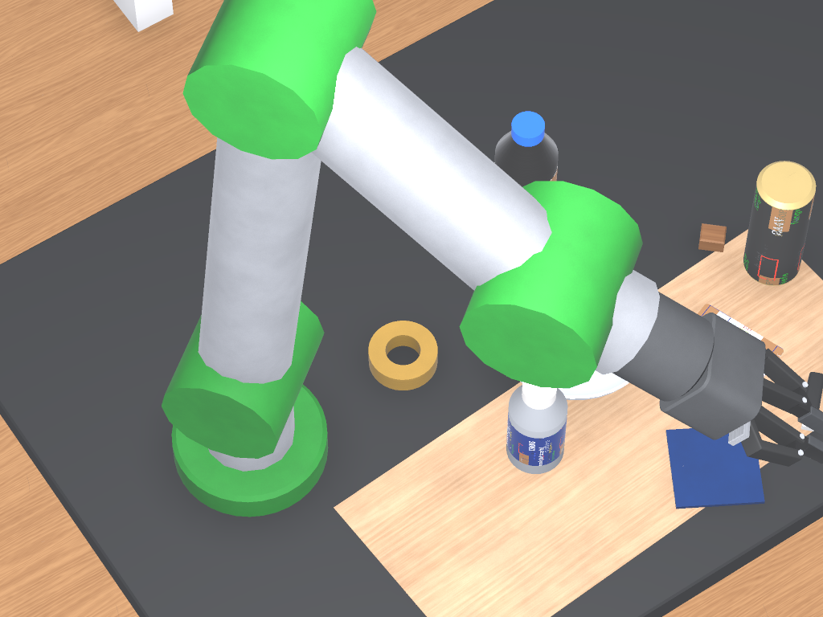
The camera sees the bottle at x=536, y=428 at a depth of 2.58 m.
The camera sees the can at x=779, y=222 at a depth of 2.65 m.
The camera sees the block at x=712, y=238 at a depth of 2.76 m.
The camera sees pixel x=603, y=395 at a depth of 2.65 m.
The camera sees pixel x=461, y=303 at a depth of 2.74 m.
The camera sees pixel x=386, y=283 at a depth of 2.75 m.
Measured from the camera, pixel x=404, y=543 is 2.60 m away.
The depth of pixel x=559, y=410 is 2.58 m.
